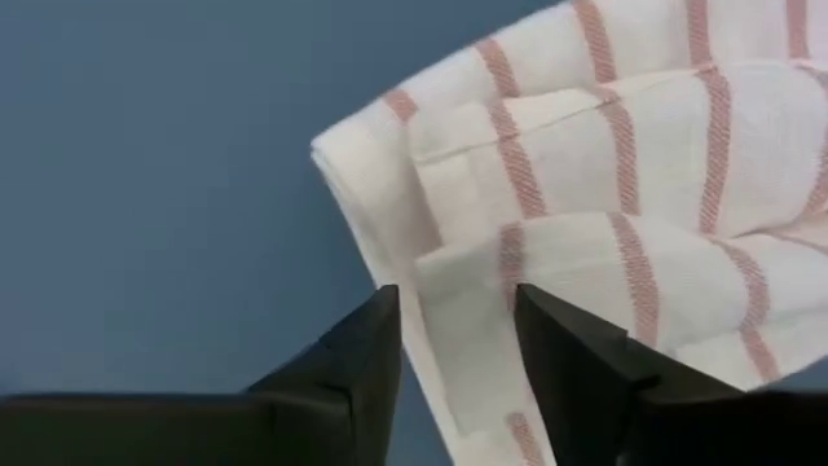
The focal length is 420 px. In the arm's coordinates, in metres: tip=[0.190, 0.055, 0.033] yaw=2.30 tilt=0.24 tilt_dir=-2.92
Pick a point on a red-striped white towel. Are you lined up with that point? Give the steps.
Red-striped white towel: at (590, 43)
Spot straight below the gripper: (433, 275)
Gap right in the image ≈ 0.044 m
Gap up in the image ≈ 0.073 m
Image right, in the arm's axes = (cos(yaw), sin(yaw)) = (cos(2.30), sin(2.30)) = (-0.666, 0.746)
Image up, in the arm's axes = (-sin(yaw), cos(yaw)) = (-0.746, -0.666)
Move = gap right * image right + gap up * image up = 0.044 * (-0.666, 0.746) + 0.073 * (-0.746, -0.666) = (-0.084, -0.016) m
Target = tip + move = (0.190, 0.055) + (-0.084, -0.016) = (0.106, 0.039) m
Length of the move = sqrt((-0.084)^2 + (-0.016)^2) = 0.086 m
Lined up (within 0.02 m)? 0.086 >= 0.02, so no
